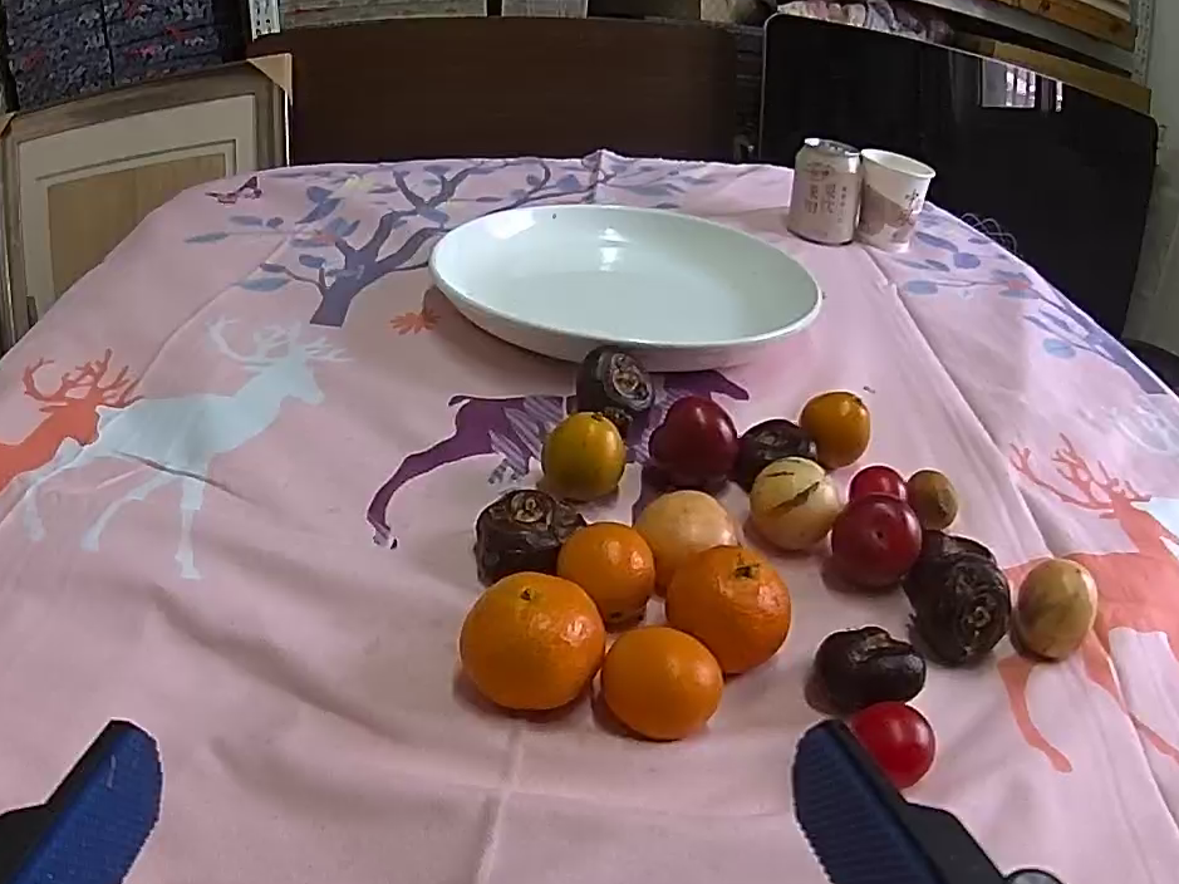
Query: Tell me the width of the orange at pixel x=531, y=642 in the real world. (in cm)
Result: ~4.6 centimeters
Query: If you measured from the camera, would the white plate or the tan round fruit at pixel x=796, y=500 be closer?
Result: the tan round fruit
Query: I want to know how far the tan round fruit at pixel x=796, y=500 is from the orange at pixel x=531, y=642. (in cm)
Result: ~13.8 centimeters
